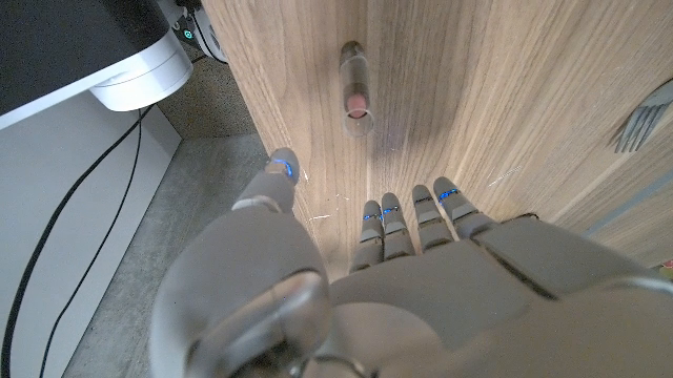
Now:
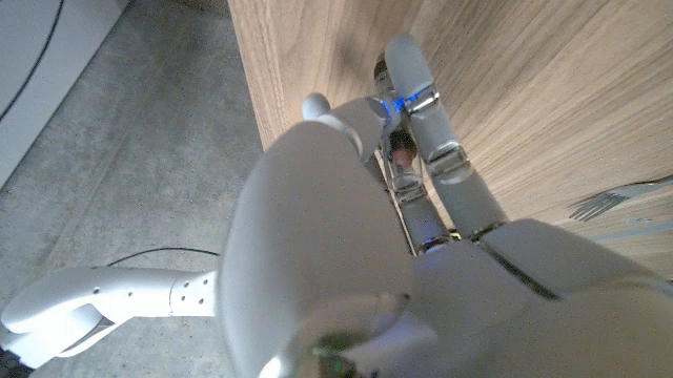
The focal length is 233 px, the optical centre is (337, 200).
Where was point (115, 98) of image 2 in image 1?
[170, 223]
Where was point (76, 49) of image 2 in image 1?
[141, 196]
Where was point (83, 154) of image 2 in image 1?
[148, 277]
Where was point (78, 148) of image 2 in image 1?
[144, 273]
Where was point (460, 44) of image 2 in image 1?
[410, 27]
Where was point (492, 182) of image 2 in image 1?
[509, 147]
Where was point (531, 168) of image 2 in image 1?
[539, 115]
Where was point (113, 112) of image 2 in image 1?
[169, 235]
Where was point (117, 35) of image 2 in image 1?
[169, 176]
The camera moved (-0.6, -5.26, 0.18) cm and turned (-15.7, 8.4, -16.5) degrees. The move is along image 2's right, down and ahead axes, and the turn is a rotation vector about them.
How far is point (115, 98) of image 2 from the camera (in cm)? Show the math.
In image 1: (170, 223)
Lens distortion: small, but non-square pixels can throw off triangulation
Depth by eye ≈ 86.5 cm
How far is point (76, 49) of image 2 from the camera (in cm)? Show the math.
In image 1: (141, 196)
Lens distortion: small, but non-square pixels can throw off triangulation
Depth by eye ≈ 86.0 cm
